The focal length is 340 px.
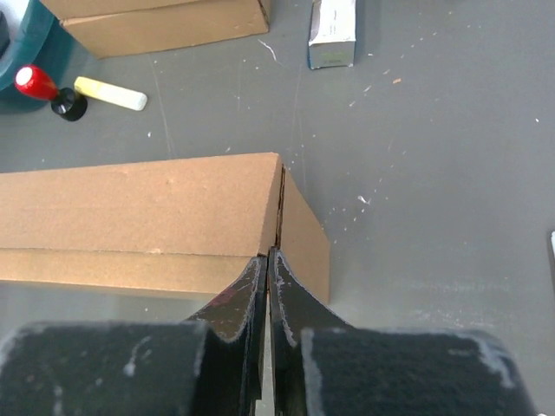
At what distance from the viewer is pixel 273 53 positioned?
1.320 ft

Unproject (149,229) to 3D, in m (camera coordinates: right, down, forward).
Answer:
(-0.062, 0.009, 0.166)

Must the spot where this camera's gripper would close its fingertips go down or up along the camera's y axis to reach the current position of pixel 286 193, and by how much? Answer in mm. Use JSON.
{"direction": "up", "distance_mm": 29}

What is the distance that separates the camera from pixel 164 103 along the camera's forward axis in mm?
429

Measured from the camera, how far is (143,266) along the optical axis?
16.6 cm

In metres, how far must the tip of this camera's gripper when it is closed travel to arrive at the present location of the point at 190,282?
0.039

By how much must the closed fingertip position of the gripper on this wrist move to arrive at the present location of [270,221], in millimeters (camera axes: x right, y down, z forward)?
(0, -15, 8)

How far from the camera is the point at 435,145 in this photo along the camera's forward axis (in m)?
0.326

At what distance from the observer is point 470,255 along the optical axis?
0.295m

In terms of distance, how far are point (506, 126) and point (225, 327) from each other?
0.345 meters

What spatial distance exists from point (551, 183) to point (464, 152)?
7.4 centimetres

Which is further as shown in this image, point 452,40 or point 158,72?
point 158,72

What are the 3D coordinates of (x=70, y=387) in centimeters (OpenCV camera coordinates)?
(-1.8, 1.6, 3.0)

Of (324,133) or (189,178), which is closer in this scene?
(189,178)

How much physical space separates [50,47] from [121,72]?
9.5 centimetres

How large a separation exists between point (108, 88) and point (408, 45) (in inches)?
14.56

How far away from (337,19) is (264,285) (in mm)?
327

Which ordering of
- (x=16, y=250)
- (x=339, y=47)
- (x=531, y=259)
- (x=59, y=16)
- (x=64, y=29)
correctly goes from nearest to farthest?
(x=16, y=250) → (x=531, y=259) → (x=339, y=47) → (x=59, y=16) → (x=64, y=29)

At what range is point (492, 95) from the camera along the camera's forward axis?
0.322m

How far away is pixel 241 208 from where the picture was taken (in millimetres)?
157

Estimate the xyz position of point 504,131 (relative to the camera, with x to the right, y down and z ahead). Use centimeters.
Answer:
(21.1, -7.4, 31.2)

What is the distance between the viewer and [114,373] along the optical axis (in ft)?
0.100

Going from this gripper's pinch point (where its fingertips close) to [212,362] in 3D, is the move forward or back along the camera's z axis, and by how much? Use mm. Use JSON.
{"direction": "back", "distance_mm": 115}

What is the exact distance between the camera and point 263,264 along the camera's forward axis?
0.408ft

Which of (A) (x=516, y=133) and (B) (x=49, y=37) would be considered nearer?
(A) (x=516, y=133)

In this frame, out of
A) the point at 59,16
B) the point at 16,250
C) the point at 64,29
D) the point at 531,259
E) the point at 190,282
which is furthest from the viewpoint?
the point at 64,29

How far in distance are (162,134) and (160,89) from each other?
66 mm
